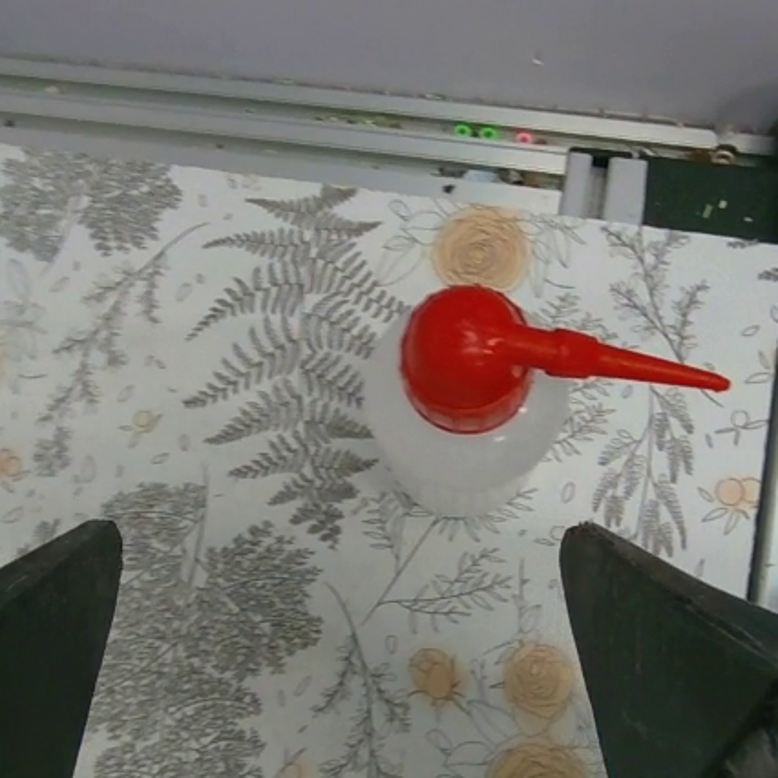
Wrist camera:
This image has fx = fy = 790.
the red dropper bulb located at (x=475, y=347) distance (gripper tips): 5.9 cm
